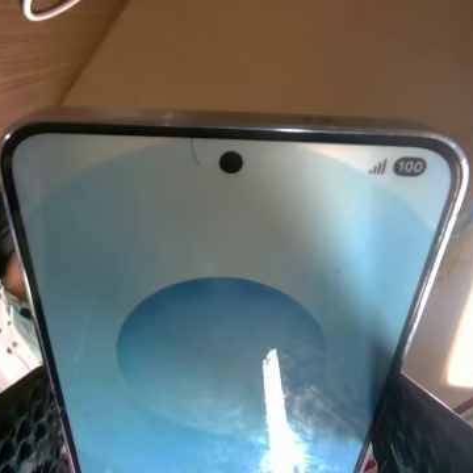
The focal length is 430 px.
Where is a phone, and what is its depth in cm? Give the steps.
Location: (231, 235)
Edges: (29, 291), (426, 291)
Size in pixels = 426 - 29 = 397 px
Actual size ≈ 7.0 cm
Depth = focal length × actual size / size in pixels = 430 × 7.0 / 397 = 7.6 cm
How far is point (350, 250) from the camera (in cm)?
7.1
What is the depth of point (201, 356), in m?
0.082
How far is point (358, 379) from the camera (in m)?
0.084
